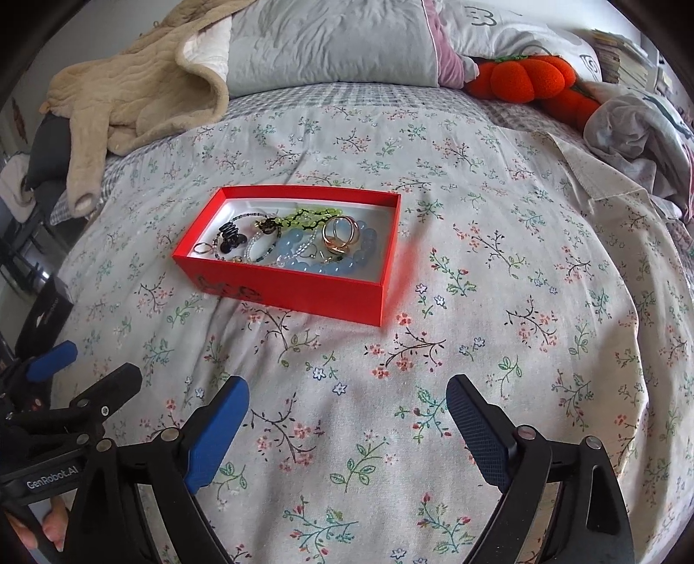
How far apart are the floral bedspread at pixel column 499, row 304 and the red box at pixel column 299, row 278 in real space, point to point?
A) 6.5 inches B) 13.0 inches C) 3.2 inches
A
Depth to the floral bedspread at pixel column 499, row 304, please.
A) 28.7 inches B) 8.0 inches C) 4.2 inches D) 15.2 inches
B
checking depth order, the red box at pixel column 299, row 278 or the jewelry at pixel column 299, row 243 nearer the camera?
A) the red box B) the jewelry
A
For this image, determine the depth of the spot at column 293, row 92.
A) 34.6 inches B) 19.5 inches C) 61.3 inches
B
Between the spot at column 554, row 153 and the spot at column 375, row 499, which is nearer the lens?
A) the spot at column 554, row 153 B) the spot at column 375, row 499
B
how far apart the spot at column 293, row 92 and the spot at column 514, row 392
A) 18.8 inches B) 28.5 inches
B
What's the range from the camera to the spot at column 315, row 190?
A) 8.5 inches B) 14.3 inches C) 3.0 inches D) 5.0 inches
A
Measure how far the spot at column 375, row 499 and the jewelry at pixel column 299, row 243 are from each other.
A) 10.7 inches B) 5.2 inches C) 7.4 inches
C
